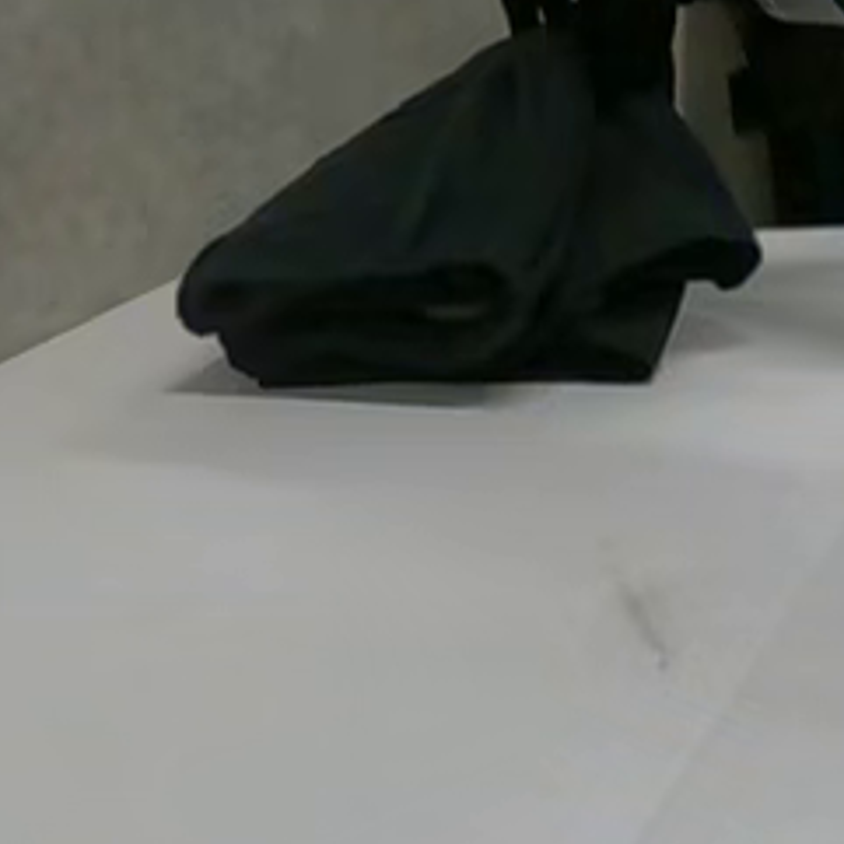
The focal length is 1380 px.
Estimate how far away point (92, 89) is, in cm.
90.2
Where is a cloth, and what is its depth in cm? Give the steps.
Position in the image: (513, 232)
Edge pixels: (309, 384), (688, 132)
Size in the image = √((688 − 309)² + (384 − 132)²) = 455 px
True size ≈ 20.6 cm
Distance = focal length × true size ÷ size in the image = 1380 × 20.6 ÷ 455 = 62.5 cm
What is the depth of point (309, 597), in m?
0.447
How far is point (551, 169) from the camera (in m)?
0.593
